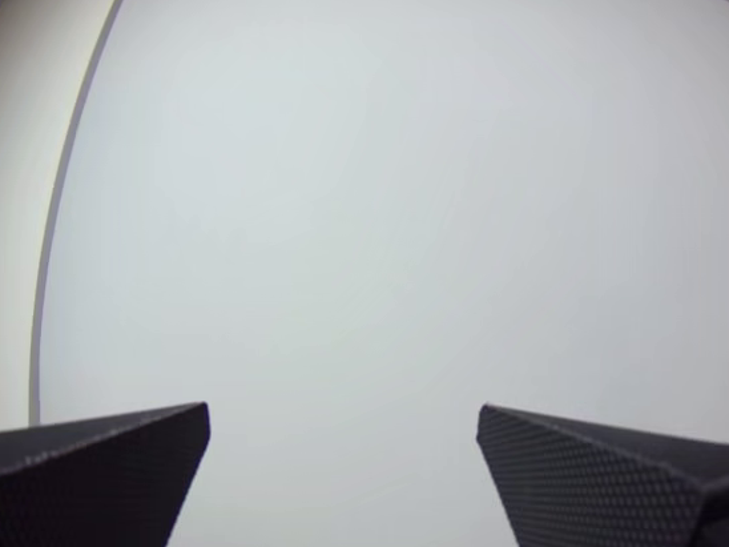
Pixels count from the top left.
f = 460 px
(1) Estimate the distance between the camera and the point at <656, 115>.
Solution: The point at <656, 115> sits about 60.4 cm away.
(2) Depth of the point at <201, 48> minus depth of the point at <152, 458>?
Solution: Looks like 62.0 cm.
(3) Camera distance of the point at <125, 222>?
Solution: The point at <125, 222> sits about 65.8 cm away.
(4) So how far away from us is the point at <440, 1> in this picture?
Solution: Estimated at 66.5 cm.
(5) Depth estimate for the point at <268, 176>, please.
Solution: Maybe 64.4 cm.
